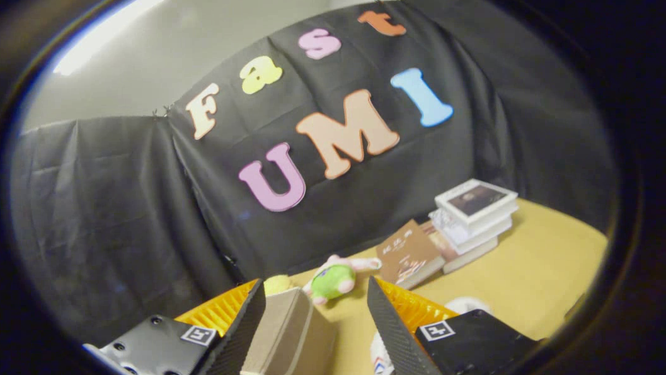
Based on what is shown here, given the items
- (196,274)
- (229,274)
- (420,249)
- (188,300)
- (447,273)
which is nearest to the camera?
(447,273)

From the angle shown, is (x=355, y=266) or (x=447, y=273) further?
(x=355, y=266)

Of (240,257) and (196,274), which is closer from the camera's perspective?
(196,274)

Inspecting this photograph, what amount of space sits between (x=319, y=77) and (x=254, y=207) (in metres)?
0.803

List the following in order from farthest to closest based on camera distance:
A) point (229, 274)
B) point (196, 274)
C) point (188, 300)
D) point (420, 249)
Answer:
point (229, 274)
point (196, 274)
point (188, 300)
point (420, 249)

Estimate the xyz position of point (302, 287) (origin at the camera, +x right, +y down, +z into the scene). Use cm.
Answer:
(-11.0, 42.4, 68.0)

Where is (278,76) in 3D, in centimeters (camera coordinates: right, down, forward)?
(-24.8, -62.7, 84.9)

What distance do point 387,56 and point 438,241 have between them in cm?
88.2

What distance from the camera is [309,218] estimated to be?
0.985m

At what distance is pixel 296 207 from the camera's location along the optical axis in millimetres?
985

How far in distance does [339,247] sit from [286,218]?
313 mm

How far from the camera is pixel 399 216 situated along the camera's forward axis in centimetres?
90.7

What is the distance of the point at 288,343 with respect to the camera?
0.726 feet

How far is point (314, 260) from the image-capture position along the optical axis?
1.001 meters

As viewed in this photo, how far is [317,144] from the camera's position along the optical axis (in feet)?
2.953

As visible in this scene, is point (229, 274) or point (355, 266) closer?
point (355, 266)

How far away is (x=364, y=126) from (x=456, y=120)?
415mm

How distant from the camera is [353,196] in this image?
0.936 m

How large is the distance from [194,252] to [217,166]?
1.767 ft

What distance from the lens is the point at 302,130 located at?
89.4 cm

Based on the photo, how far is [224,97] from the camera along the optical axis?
3.023 feet

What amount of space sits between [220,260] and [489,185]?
50.26 inches

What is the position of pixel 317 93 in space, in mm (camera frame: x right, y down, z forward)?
(-63, -487, 843)
